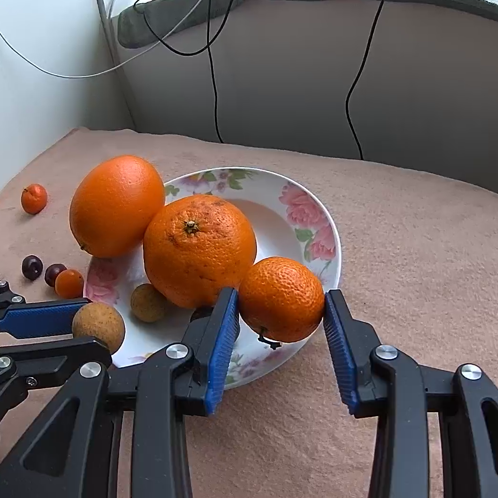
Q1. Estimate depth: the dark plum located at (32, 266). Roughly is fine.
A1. about 21 cm

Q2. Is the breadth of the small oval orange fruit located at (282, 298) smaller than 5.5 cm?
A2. yes

